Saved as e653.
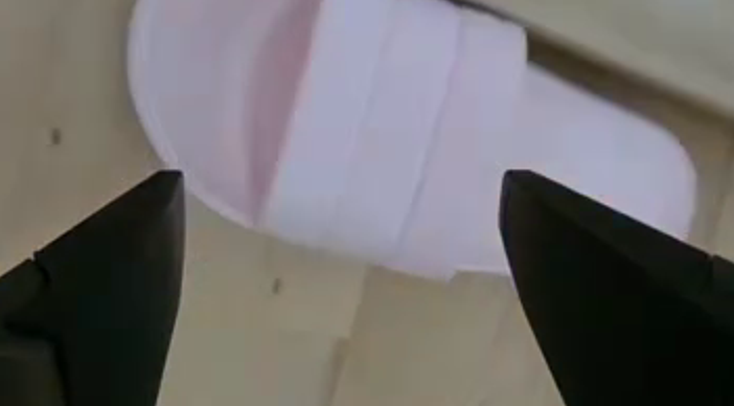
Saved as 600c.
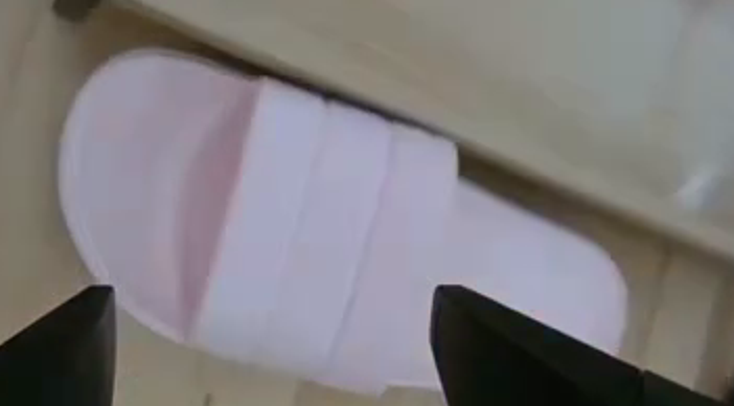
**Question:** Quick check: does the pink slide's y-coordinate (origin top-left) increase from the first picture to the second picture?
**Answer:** yes

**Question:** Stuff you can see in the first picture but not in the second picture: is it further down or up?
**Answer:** down

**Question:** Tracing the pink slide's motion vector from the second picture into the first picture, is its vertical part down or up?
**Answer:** up

